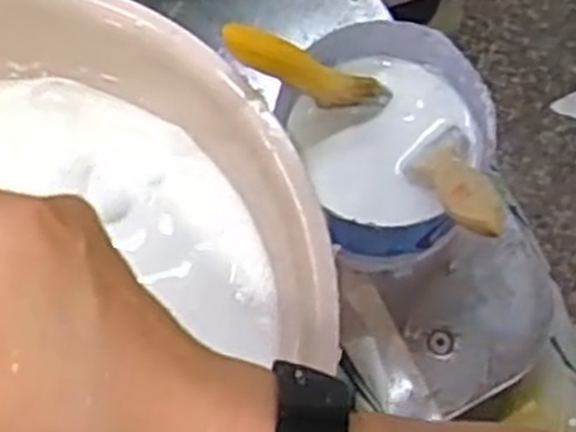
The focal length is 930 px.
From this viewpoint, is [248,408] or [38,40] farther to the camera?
[38,40]

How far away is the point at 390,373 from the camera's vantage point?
1.610 feet

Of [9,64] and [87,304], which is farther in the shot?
[9,64]

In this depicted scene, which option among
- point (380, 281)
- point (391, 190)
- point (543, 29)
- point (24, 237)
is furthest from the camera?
point (543, 29)

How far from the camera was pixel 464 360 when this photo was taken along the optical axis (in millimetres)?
500

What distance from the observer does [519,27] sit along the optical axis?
4.430ft

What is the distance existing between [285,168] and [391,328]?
0.141 m

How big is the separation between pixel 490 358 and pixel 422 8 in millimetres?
579

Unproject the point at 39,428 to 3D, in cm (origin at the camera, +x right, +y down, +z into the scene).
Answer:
(-6.3, 5.4, 24.2)

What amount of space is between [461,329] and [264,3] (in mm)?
229

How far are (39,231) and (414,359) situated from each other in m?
0.294

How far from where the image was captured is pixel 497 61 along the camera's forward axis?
1.330 m

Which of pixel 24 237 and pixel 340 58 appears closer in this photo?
pixel 24 237

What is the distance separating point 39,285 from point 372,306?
0.282 m

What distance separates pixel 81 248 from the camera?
0.259 m

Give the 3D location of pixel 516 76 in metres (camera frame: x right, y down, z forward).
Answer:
(0.328, -0.201, 1.324)

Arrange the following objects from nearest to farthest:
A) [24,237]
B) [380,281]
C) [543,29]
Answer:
[24,237]
[380,281]
[543,29]

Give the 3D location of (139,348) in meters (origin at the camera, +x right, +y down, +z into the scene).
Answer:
(-0.040, 0.036, 0.255)

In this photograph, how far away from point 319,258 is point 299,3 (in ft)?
0.733

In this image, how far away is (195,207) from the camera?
0.466m

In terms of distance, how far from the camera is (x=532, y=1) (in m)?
1.357

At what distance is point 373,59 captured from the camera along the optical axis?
46.8 cm

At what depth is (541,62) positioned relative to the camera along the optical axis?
132.8 centimetres
